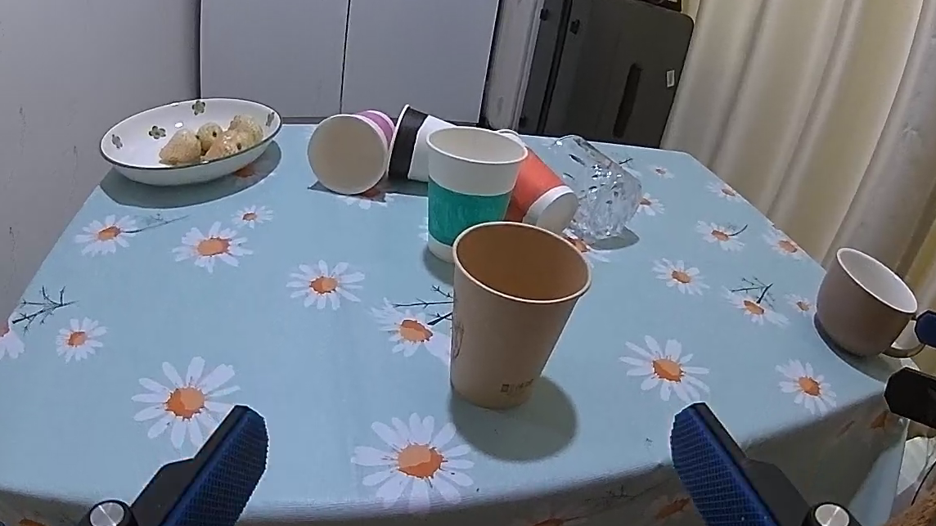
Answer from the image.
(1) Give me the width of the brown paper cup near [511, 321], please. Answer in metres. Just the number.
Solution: 0.060
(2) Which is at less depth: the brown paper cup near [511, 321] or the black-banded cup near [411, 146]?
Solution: brown paper cup
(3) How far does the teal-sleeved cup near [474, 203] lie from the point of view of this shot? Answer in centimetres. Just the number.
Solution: 36.3
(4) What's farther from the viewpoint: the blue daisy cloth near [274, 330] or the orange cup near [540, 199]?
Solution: orange cup
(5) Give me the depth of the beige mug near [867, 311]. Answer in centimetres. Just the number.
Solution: 34.1
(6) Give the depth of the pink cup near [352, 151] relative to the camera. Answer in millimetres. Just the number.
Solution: 449
